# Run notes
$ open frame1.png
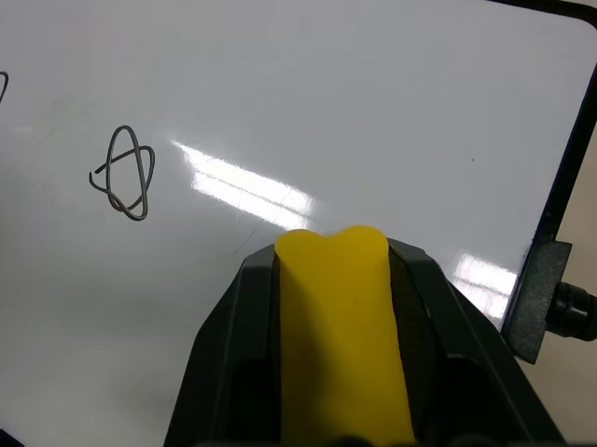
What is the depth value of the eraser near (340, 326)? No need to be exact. Approximately 9 cm
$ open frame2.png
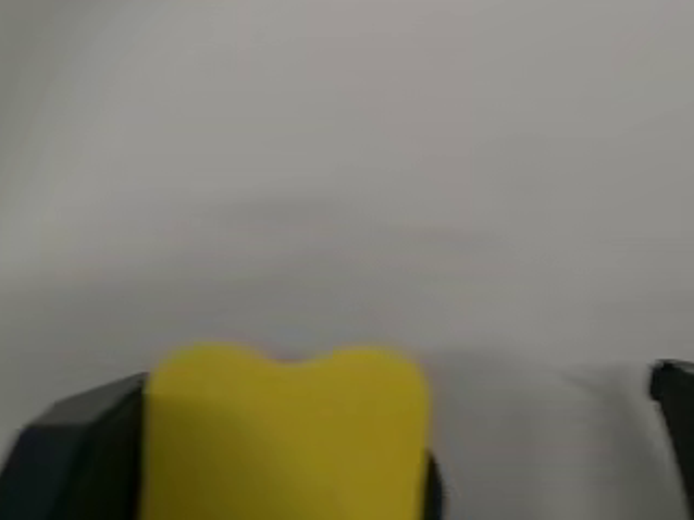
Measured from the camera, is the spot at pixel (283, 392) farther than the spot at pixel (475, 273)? No
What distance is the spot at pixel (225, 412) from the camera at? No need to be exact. Approximately 9 cm
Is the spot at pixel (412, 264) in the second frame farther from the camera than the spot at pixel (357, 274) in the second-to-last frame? Yes
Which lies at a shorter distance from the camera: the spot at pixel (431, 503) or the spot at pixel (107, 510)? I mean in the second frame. The spot at pixel (107, 510)
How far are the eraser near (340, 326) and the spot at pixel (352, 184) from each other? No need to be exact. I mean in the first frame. Approximately 5 cm
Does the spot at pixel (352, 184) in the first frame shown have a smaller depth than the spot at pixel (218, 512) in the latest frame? No
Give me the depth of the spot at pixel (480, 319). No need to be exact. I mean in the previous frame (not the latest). Approximately 7 cm
